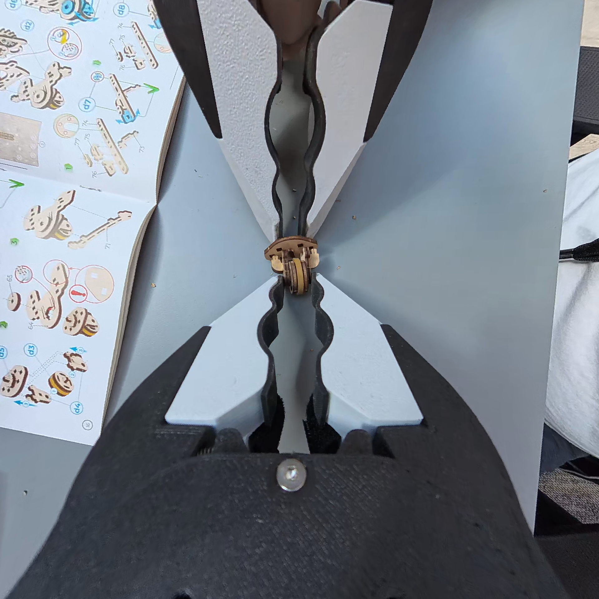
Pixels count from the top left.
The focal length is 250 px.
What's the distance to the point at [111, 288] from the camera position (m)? 0.146 meters
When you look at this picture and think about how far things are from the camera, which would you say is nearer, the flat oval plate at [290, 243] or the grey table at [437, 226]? the flat oval plate
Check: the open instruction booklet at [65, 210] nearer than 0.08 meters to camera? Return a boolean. false
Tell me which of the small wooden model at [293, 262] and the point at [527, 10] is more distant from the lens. the point at [527, 10]
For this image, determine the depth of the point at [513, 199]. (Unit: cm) 16.8 centimeters
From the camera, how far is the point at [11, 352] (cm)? 14.8 centimeters
